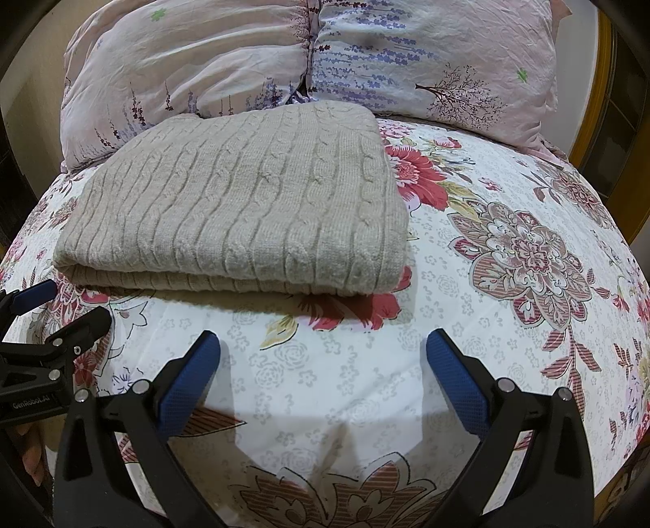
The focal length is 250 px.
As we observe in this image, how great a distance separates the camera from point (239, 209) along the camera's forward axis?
0.350 feet

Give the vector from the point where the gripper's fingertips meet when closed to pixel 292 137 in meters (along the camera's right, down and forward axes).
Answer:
(-0.020, -0.111, 0.005)

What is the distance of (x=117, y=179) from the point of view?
0.120 meters

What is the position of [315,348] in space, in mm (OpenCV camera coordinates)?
(-4, 36, 103)

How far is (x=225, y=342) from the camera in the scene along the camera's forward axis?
10.2cm

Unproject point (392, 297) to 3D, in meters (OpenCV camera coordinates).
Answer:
(0.034, 0.016, 0.121)

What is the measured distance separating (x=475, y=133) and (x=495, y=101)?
71 mm

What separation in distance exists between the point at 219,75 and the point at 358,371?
34.6 centimetres

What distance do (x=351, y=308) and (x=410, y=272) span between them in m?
0.041

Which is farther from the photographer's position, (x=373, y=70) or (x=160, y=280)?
(x=373, y=70)

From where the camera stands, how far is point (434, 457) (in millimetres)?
72

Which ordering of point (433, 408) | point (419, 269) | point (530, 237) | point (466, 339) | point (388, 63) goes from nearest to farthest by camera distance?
point (433, 408) < point (466, 339) < point (419, 269) < point (530, 237) < point (388, 63)

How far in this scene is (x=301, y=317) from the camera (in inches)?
4.42

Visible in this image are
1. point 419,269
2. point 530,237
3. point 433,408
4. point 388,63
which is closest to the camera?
point 433,408

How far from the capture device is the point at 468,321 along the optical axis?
113mm

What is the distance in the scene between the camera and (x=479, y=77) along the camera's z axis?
223 mm

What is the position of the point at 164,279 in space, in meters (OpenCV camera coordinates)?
(-0.083, 0.008, 0.111)

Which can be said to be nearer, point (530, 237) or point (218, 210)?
point (218, 210)

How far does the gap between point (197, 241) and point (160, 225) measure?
0.082 feet

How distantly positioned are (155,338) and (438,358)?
0.428ft

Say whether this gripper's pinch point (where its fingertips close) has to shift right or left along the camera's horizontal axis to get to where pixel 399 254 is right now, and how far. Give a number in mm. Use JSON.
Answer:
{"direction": "right", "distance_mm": 28}

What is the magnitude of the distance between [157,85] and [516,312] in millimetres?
447

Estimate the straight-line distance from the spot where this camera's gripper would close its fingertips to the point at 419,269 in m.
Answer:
0.062

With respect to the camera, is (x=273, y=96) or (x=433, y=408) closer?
(x=433, y=408)

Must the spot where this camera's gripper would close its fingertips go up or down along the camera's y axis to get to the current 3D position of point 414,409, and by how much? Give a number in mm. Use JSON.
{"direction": "down", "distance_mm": 23}

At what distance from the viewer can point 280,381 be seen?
9.3cm

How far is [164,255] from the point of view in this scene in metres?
0.097
